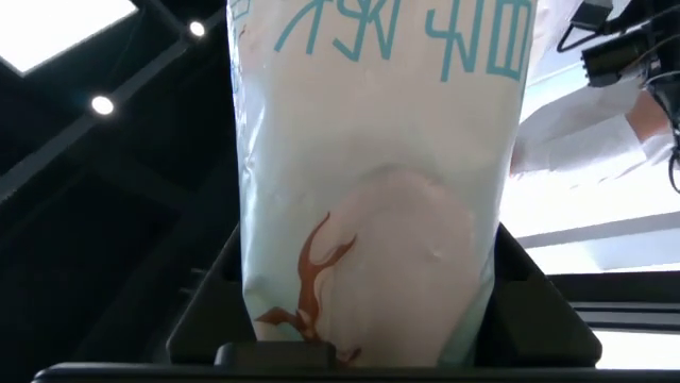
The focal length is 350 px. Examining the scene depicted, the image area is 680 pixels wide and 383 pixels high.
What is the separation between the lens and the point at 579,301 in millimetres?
235
